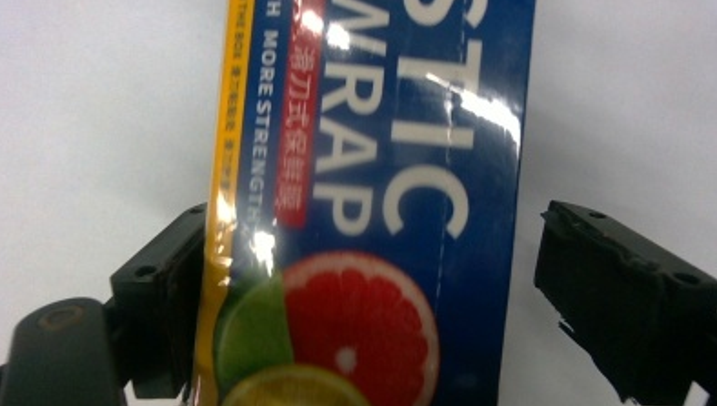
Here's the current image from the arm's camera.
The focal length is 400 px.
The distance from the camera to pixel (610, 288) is 7 cm.
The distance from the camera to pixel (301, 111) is 7 cm.
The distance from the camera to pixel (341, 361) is 7 cm.
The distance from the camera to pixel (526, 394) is 12 cm.
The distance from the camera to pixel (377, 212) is 7 cm.
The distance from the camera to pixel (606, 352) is 7 cm.
